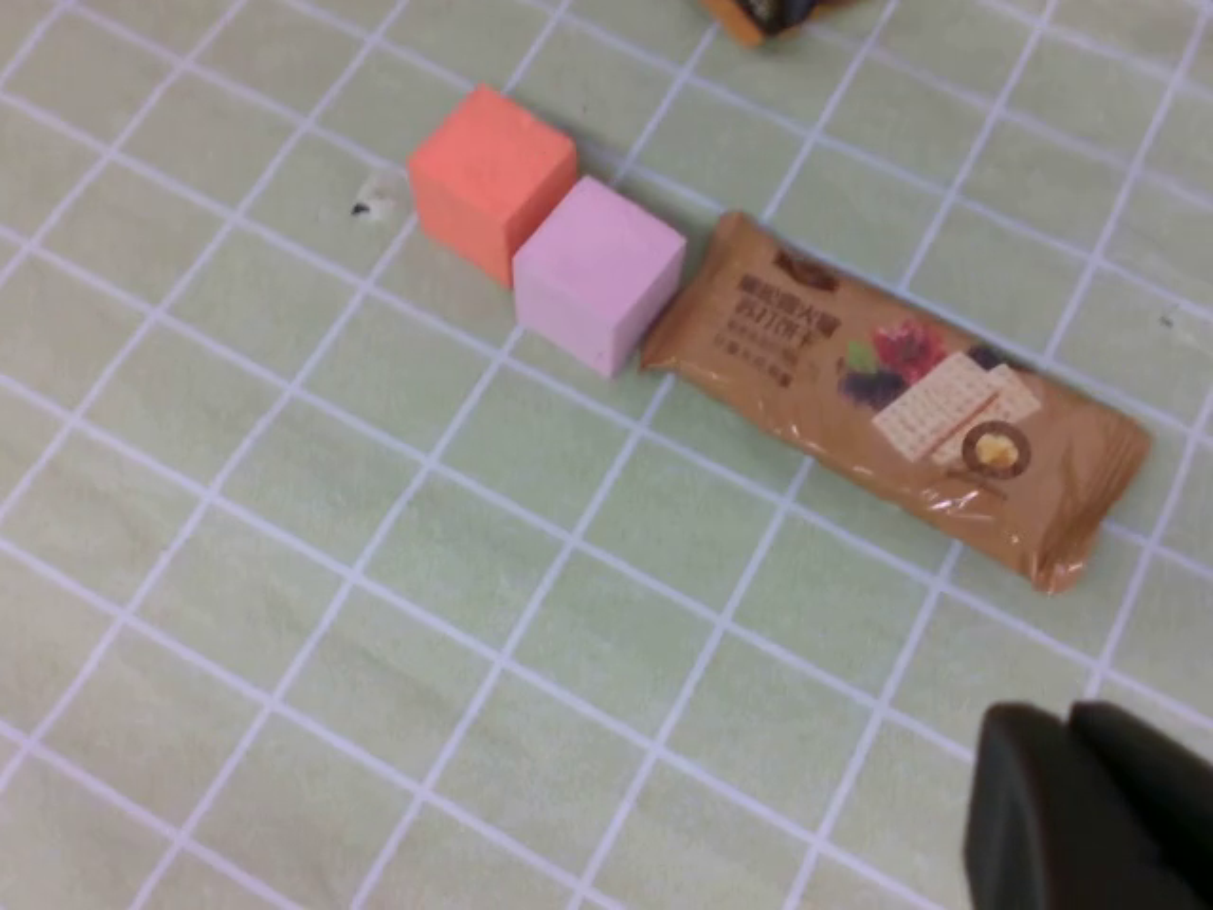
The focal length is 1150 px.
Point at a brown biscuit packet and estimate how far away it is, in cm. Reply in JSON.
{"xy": [988, 450], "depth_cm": 32.1}
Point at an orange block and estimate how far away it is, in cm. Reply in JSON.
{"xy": [489, 175], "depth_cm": 32.8}
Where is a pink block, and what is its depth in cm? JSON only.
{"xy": [599, 266], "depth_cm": 32.1}
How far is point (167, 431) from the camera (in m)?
0.336
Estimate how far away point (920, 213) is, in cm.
36.8
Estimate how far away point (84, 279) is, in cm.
35.3
